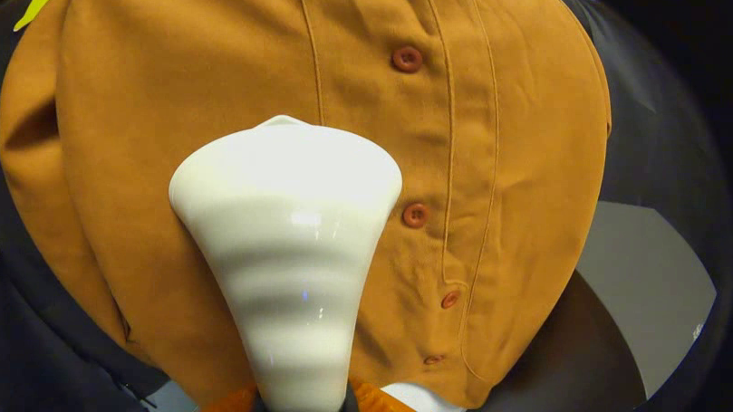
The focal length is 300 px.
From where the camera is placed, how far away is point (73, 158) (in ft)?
0.266

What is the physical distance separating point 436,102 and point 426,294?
126 mm

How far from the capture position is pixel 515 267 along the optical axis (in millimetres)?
193

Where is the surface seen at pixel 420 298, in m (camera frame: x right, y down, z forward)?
(0.036, 0.064, 0.175)

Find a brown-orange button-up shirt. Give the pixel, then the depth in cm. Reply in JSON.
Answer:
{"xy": [227, 100], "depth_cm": 10.6}

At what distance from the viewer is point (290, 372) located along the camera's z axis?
0.093 meters

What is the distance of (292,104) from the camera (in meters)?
0.117

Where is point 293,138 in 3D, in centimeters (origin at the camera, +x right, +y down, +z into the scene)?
(-2.8, -3.2, 11.5)

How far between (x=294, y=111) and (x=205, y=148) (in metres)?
0.041

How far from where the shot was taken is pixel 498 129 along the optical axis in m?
0.148

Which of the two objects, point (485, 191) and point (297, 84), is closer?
point (297, 84)

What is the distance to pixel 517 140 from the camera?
0.154 meters

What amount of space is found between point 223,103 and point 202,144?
0.071 ft

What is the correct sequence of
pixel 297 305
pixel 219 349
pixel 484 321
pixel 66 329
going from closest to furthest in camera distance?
pixel 297 305 < pixel 219 349 < pixel 484 321 < pixel 66 329

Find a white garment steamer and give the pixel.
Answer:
(286, 245)

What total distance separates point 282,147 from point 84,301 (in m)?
0.162

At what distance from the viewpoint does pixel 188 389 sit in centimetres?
13.9

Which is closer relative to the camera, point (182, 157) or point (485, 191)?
point (182, 157)

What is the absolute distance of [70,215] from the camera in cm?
9.2
